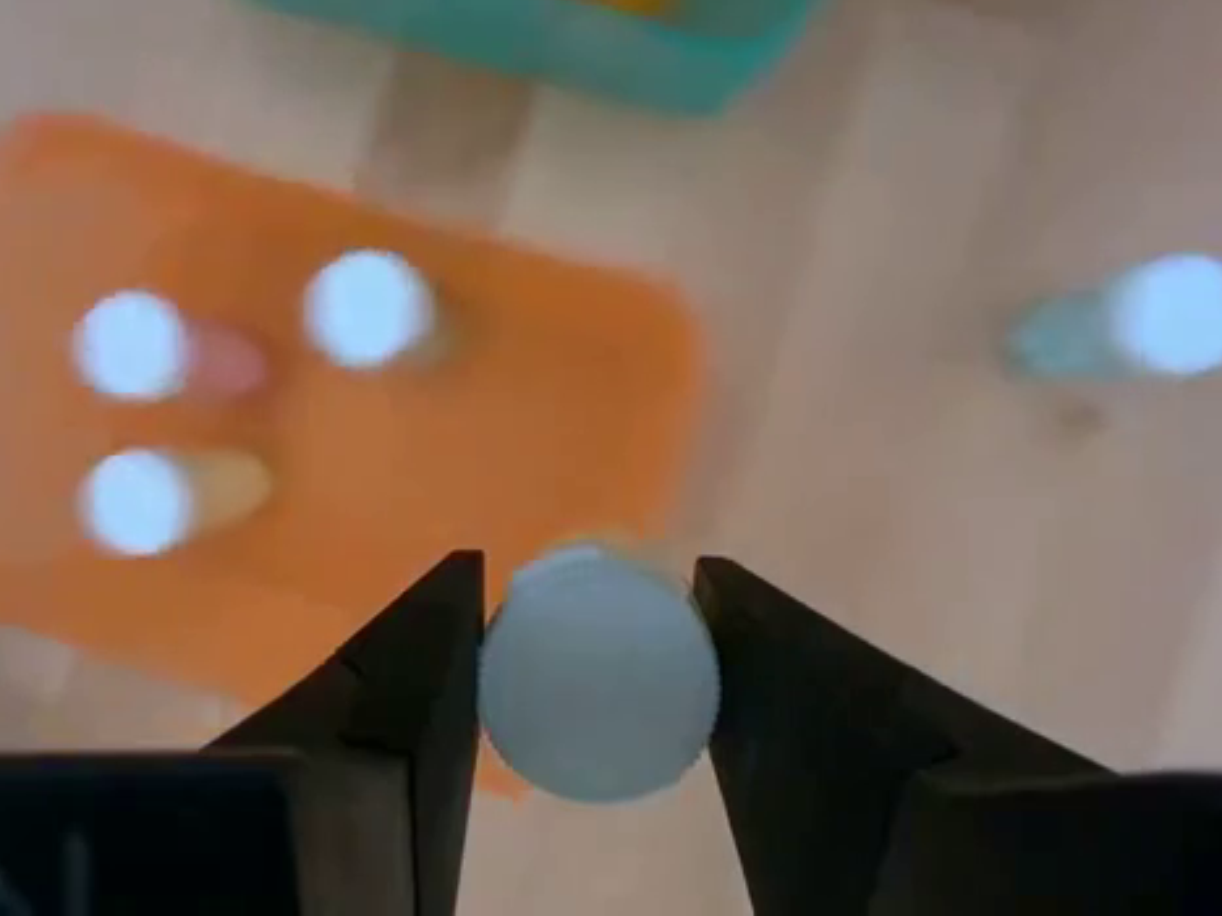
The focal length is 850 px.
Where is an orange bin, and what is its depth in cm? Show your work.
Location: (503, 448)
Edges: (223, 691), (361, 205)
Span in pixels = sqrt((361 - 223)^2 + (691 - 205)^2) = 505 px
True span ≈ 16.4 cm
Distance = focal length * true span / span in pixels = 850 * 16.4 / 505 = 27.6 cm
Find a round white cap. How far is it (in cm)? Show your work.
Location: (597, 668)
Edges: (548, 792), (651, 571)
Span in pixels = sqrt((651 - 548)^2 + (792 - 571)^2) = 244 px
True span ≈ 2.7 cm
Distance = focal length * true span / span in pixels = 850 * 2.7 / 244 = 9.4 cm
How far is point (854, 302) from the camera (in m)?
0.255
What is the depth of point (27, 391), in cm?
23.7
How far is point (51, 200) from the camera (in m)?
0.222
